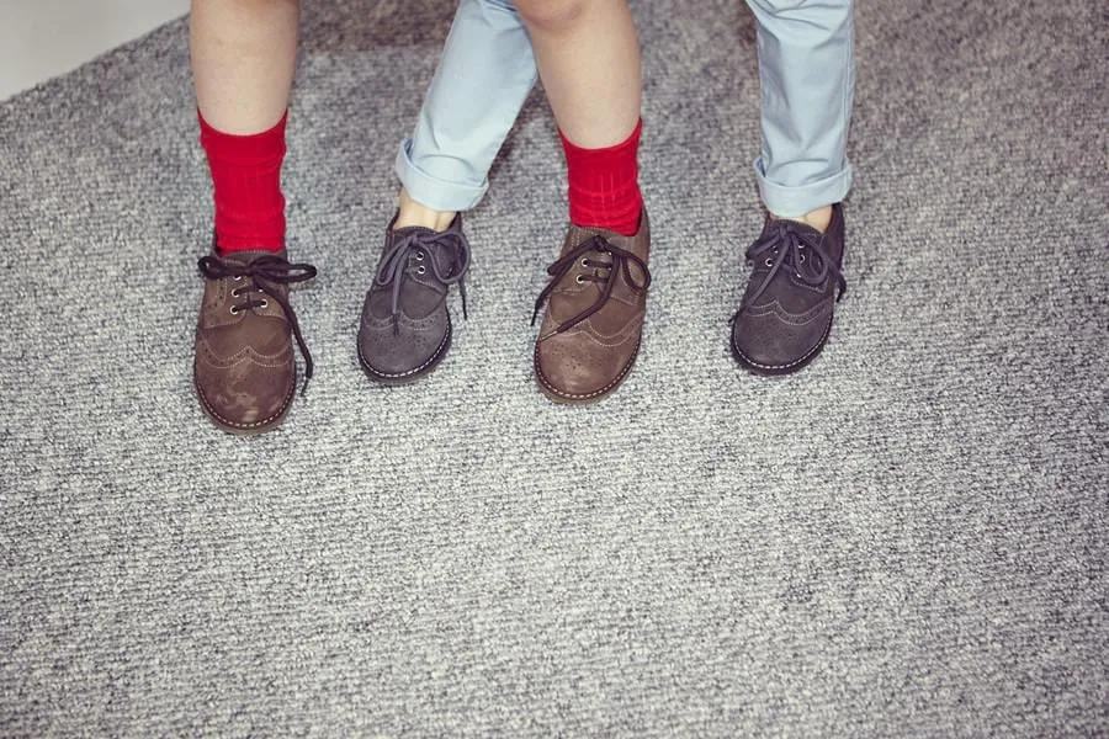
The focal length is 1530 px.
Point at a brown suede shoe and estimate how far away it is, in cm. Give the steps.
Location: (592, 312)
Edges: (567, 400), (643, 211)
Apparent span = √((643 − 567)² + (400 − 211)²) = 204 px
Real span ≈ 15.9 cm
Depth = focal length × real span ÷ apparent span = 1530 × 15.9 ÷ 204 = 119.2 cm
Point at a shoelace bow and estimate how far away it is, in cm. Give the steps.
Location: (266, 286)
Edges: (208, 255), (313, 365)
Apparent span = √((313 − 208)² + (365 − 255)²) = 152 px
Real span ≈ 11.7 cm
Depth = focal length × real span ÷ apparent span = 1530 × 11.7 ÷ 152 = 117.8 cm
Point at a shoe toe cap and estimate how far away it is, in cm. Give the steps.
Location: (245, 392)
Edges: (197, 392), (293, 392)
Apparent span = 293 − 197 = 96 px
Real span ≈ 7.3 cm
Depth = focal length × real span ÷ apparent span = 1530 × 7.3 ÷ 96 = 116.3 cm
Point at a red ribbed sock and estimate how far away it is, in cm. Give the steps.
Location: (247, 186)
Edges: (240, 136), (254, 248)
Apparent span = √((254 − 240)² + (248 − 136)²) = 113 px
Real span ≈ 8.5 cm
Depth = focal length × real span ÷ apparent span = 1530 × 8.5 ÷ 113 = 115.1 cm
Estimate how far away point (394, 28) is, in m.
1.386
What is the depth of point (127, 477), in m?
1.165
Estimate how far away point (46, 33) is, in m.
1.317
